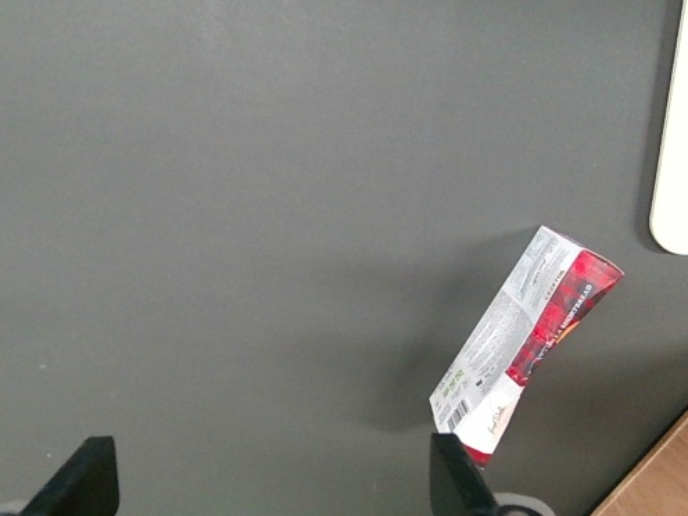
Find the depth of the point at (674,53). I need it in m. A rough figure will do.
0.49 metres.
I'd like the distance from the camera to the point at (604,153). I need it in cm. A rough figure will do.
51 centimetres.
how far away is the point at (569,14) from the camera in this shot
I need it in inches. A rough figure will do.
19 inches.
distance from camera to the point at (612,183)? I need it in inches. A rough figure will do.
20 inches.
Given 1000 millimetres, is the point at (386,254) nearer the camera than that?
Yes.
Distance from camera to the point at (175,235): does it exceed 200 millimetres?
Yes.
